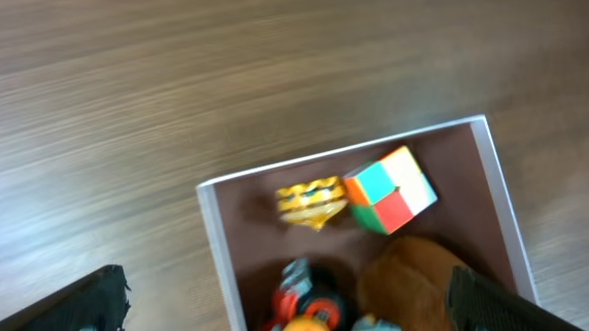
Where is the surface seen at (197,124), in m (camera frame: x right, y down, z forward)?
(-0.082, -0.034, 0.278)

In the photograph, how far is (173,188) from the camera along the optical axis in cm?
27.0

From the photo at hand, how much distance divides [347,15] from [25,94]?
28.0 cm

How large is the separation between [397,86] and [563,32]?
0.202 meters

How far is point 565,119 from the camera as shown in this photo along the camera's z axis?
1.124 ft

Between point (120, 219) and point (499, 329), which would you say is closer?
point (499, 329)

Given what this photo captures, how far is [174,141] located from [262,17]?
0.134m

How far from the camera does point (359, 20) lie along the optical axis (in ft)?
1.027

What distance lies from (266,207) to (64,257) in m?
0.160

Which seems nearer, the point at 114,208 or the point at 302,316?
the point at 302,316

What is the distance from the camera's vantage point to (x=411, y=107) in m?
0.314

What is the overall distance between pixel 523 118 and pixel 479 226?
0.156 m

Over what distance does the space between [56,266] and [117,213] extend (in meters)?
0.059

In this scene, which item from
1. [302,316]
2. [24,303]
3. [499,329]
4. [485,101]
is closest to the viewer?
[499,329]

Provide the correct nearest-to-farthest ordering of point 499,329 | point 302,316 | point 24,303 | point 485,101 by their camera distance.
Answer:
point 499,329 → point 302,316 → point 24,303 → point 485,101

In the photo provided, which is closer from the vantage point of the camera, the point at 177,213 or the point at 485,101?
the point at 177,213

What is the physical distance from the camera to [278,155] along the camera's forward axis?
28.7 cm

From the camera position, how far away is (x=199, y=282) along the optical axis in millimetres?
267

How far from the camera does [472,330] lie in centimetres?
8.4

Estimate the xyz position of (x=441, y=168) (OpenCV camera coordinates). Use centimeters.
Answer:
(11.8, 0.2, 27.2)

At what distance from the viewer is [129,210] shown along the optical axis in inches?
10.33

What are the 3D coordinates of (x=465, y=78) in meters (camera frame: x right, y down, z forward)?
(0.167, -0.085, 0.327)

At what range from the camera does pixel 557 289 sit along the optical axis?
322mm
